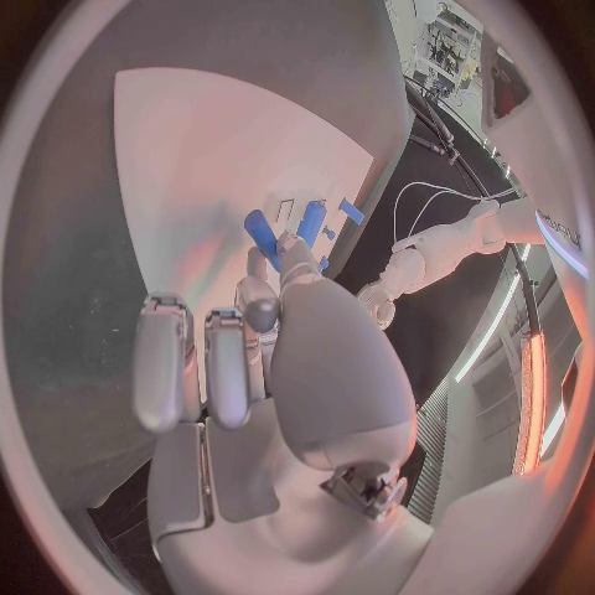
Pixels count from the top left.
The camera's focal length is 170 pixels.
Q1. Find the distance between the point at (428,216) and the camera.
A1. Roughly 52.2 centimetres from the viewpoint.

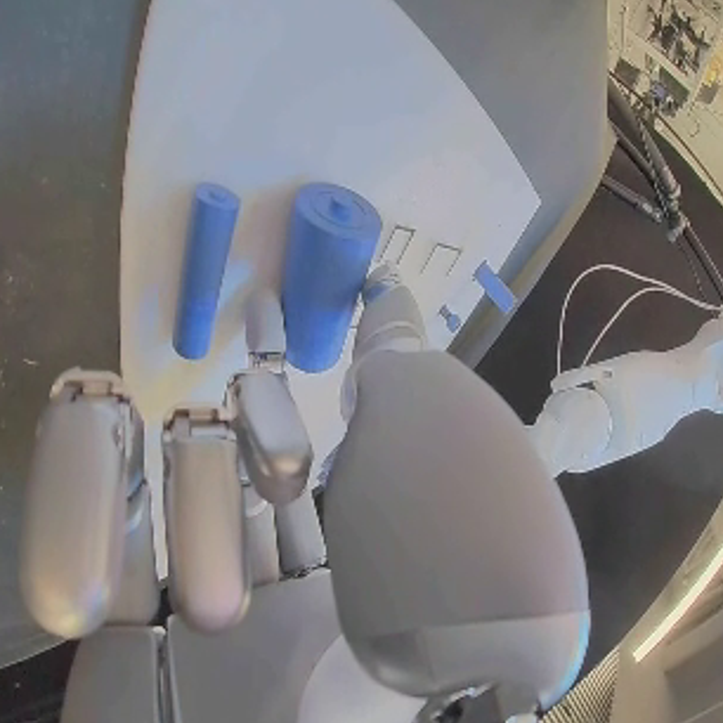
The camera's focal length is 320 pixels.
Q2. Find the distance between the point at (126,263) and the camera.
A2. Roughly 8.1 centimetres from the viewpoint.

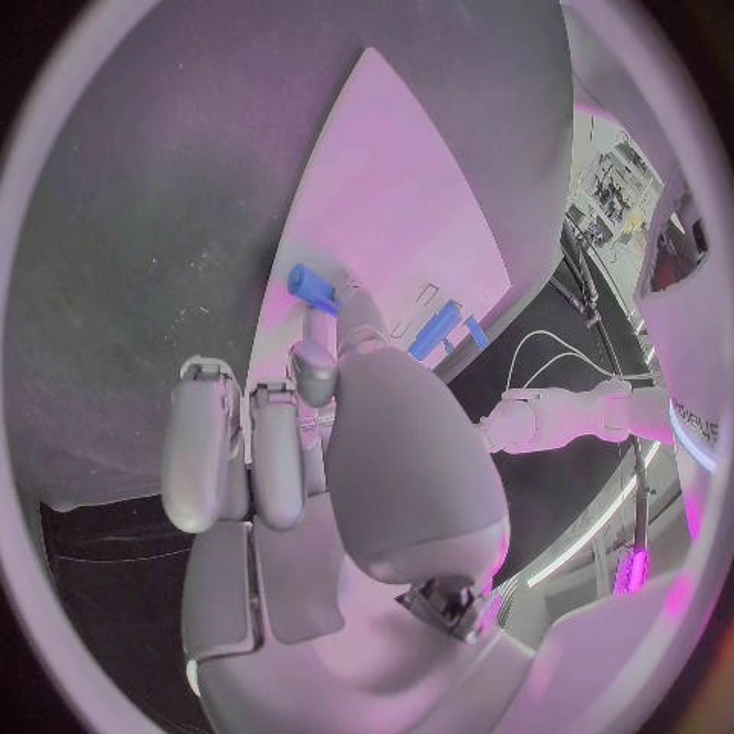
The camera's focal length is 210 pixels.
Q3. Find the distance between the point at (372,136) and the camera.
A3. Roughly 7.0 centimetres from the viewpoint.

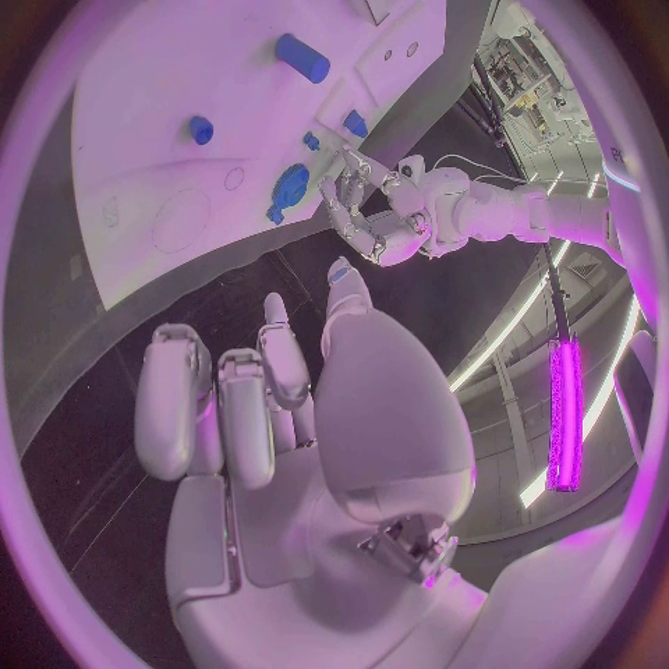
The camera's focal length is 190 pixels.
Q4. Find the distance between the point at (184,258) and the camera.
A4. Roughly 18.7 centimetres from the viewpoint.

